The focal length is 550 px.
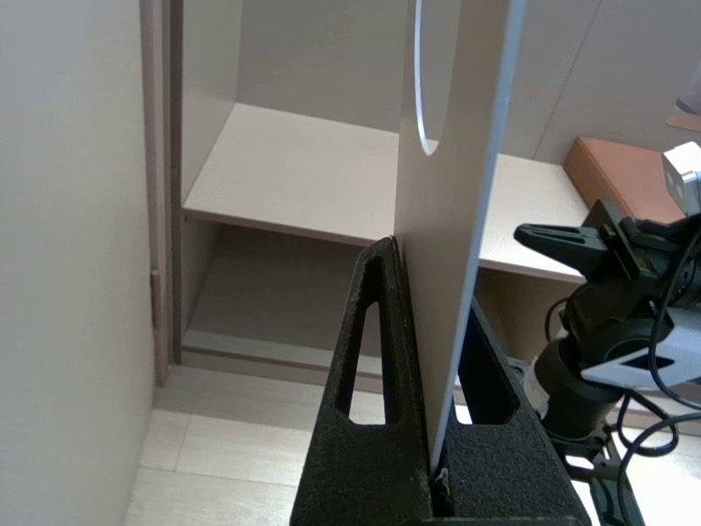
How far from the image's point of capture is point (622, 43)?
116.4 cm

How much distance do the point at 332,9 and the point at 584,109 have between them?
0.606 meters

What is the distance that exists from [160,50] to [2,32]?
37.3cm

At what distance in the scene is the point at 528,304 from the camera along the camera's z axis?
4.043 feet

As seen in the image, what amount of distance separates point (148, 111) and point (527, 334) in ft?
2.955

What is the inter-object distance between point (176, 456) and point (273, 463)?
18.1cm

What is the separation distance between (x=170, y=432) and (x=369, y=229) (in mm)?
542

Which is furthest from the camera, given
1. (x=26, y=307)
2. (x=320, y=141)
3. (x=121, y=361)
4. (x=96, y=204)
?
(x=320, y=141)

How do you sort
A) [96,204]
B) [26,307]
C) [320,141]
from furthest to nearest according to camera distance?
[320,141]
[96,204]
[26,307]

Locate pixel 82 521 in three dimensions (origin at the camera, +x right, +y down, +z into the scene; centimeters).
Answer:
(-31.6, 30.4, 63.3)

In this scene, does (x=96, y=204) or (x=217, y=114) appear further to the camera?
(x=217, y=114)

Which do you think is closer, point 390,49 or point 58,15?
point 58,15

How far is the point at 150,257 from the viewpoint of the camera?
892 mm

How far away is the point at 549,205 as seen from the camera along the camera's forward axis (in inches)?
46.63

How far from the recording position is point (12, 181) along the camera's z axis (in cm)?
39.3

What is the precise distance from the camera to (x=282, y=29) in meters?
1.185

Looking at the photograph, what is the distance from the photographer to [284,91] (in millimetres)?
1270

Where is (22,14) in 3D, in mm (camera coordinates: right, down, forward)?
(-229, -173, 385)

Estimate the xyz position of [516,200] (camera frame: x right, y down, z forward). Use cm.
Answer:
(35.4, -13.4, 117.5)

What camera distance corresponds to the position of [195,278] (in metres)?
1.151

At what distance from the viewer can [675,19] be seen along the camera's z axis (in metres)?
1.132

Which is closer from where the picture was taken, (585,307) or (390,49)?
(585,307)

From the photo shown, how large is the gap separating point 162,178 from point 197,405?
49.5 cm
